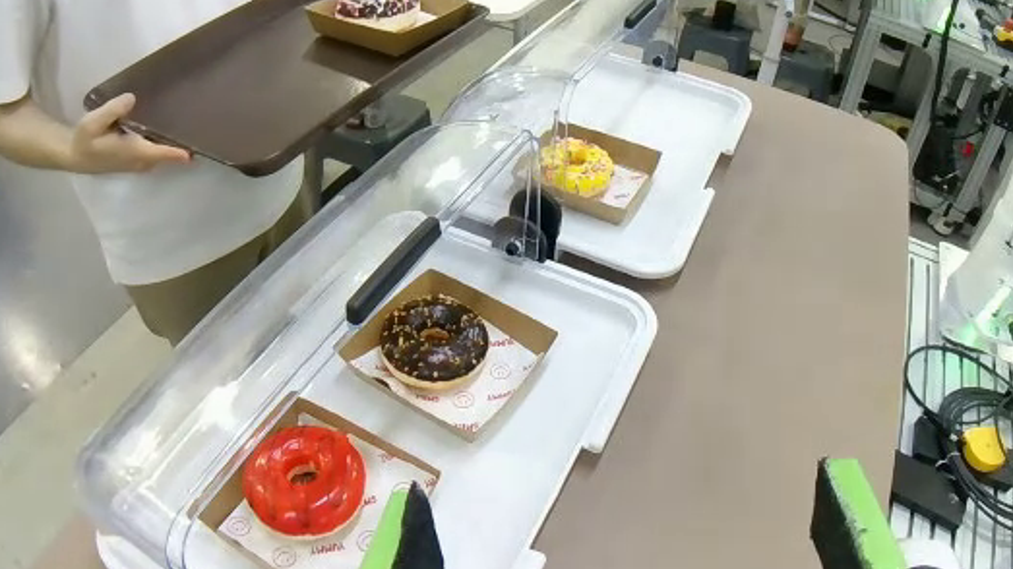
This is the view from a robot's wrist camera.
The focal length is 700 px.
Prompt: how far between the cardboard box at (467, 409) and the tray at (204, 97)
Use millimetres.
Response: Approximately 356 mm.

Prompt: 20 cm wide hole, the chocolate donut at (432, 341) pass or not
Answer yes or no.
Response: yes

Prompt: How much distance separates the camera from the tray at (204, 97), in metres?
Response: 0.549 m.

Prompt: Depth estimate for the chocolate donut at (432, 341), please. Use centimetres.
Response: 58.1 cm or so.

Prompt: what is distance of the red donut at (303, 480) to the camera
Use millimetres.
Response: About 468 mm from the camera.

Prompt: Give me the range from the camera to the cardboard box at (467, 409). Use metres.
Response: It's 0.555 m away.

